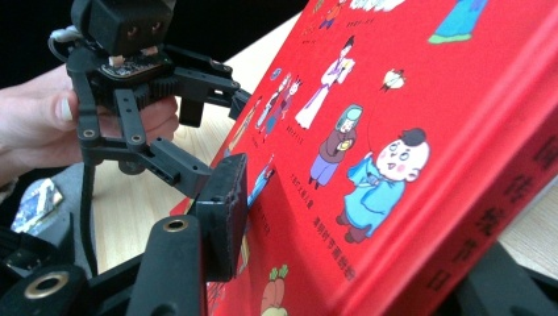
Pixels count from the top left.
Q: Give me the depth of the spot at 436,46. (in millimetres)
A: about 64 mm
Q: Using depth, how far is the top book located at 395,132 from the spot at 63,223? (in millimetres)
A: about 1636 mm
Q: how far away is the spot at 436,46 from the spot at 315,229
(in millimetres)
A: about 50 mm
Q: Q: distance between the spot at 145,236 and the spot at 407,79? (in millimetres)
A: about 266 mm
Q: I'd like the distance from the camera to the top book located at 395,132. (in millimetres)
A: about 61 mm
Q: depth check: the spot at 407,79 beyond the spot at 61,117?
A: no
